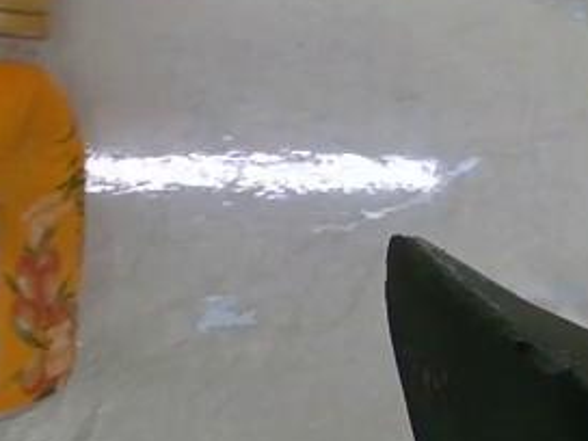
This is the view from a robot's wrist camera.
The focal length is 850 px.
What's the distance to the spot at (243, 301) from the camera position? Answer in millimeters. About 288 millimeters.
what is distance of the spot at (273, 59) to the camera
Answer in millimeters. About 266 millimeters.
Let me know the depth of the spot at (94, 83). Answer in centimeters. About 25.0 centimeters.
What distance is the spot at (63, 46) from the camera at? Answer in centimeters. About 24.4 centimeters.
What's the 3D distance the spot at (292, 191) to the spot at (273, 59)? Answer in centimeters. About 4.4 centimeters.
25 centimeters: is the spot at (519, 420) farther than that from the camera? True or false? False.
